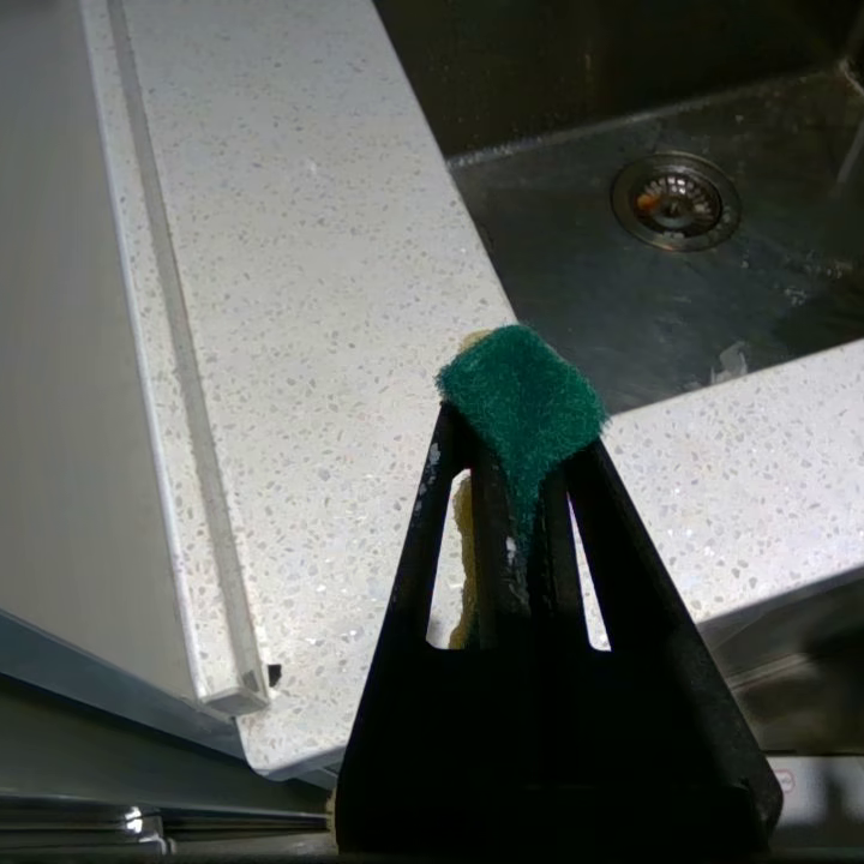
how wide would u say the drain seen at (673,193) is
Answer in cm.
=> Around 11.7 cm across.
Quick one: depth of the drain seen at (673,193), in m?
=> 0.721 m.
